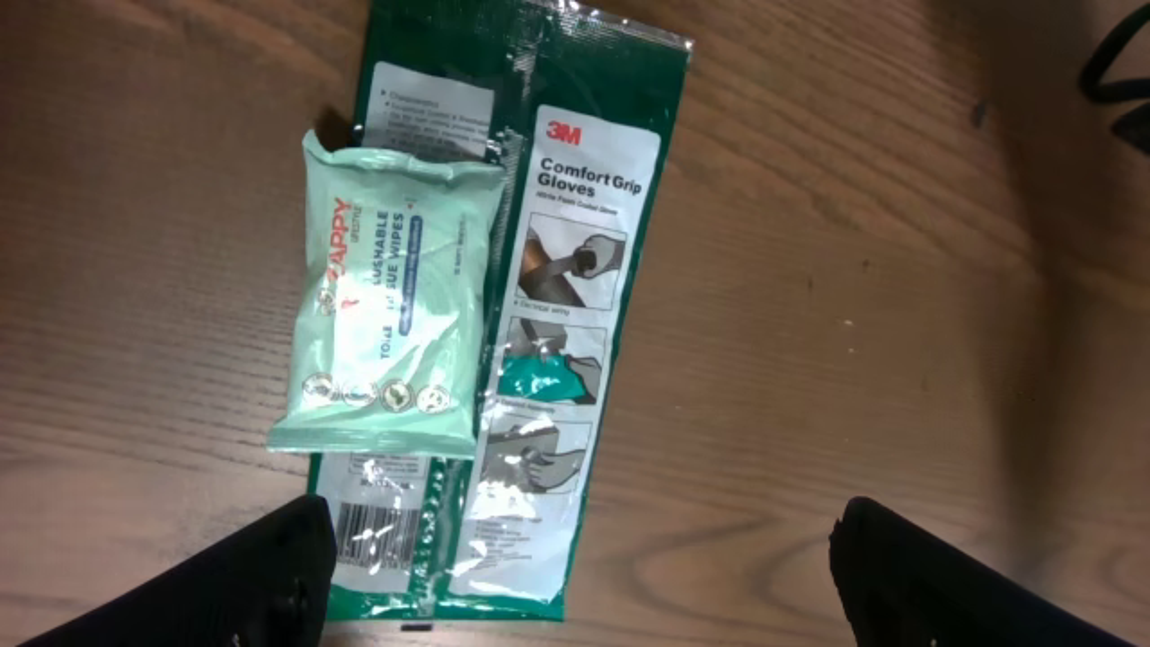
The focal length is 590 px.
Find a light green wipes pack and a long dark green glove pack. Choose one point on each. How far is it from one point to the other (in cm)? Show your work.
Light green wipes pack: pixel (401, 209), depth ~ 22.4 cm
Long dark green glove pack: pixel (529, 87), depth ~ 25.0 cm
Gap in the image plane ~ 7.4 cm
Depth gap = 25.0 - 22.4 = 2.6 cm
Straight-line distance = sqrt(gap in the image plane**2 + depth gap**2) = sqrt(7.4**2 + 2.6**2) = 7.8 cm
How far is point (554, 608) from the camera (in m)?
0.310
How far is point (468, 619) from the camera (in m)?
0.299
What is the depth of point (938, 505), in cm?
39.8
